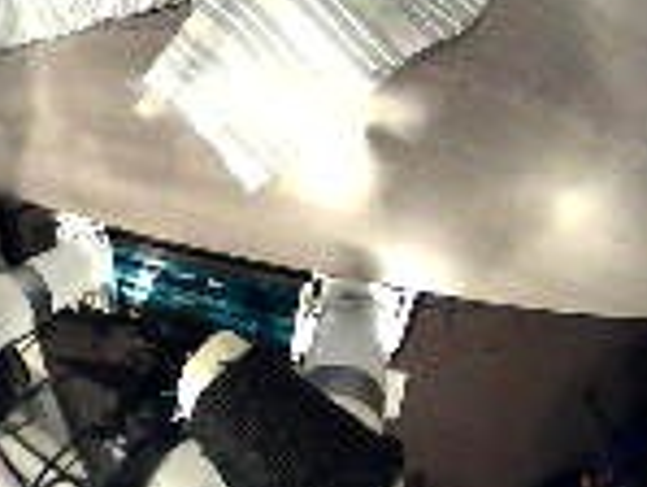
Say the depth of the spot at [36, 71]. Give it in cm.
28 cm.
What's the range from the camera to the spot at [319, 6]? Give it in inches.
9 in.
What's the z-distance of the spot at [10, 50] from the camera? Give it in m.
0.27 m.
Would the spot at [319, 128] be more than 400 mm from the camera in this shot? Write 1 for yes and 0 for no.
0
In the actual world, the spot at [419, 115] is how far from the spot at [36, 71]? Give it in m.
0.45 m.
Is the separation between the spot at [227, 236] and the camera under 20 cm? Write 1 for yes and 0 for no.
0
